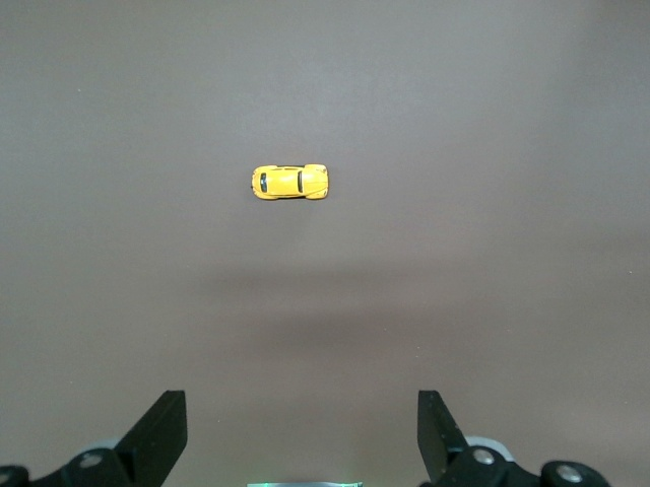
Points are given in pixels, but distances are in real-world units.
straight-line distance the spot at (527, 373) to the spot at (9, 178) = 832 mm
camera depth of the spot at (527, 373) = 618 mm
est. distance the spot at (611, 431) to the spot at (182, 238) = 748 mm
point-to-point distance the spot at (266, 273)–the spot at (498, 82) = 422 mm
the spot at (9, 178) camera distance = 562 mm
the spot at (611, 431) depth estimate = 635 mm
